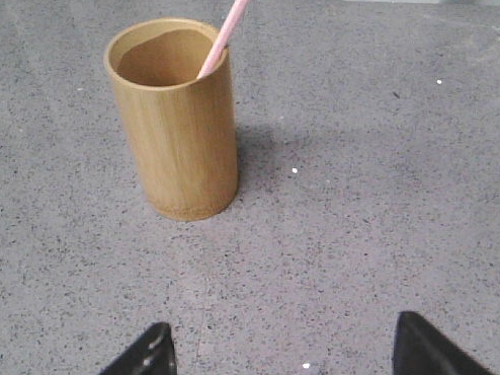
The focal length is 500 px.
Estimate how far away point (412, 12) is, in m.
0.624
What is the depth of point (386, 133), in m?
0.479
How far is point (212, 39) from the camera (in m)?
0.342
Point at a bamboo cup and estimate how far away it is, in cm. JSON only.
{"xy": [177, 116], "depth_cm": 31.5}
